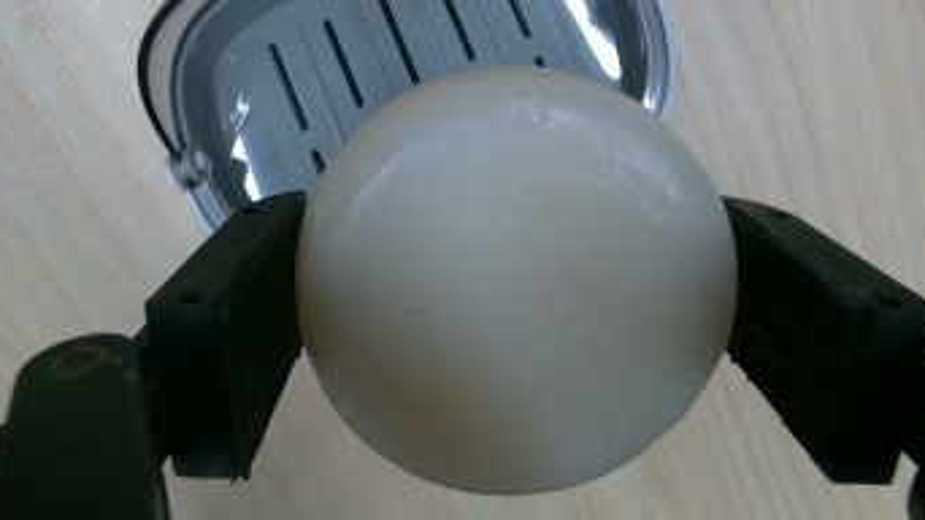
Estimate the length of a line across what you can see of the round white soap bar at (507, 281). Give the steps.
Real size ≈ 6.3 cm
Opposite edges: (298, 281), (734, 281)
Size in pixels = 734 − 298 = 436 px
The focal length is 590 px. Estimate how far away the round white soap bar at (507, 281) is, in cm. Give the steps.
Distance from the camera = focal length × real size / size in pixels = 590 × 6.3 / 436 = 8.5 cm
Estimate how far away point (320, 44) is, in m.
0.17
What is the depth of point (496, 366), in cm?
8.2
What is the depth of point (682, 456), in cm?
24.5
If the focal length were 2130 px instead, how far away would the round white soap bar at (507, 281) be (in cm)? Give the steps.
Distance from the camera = focal length × real size / size in pixels = 2130 × 6.3 / 436 = 30.8 cm
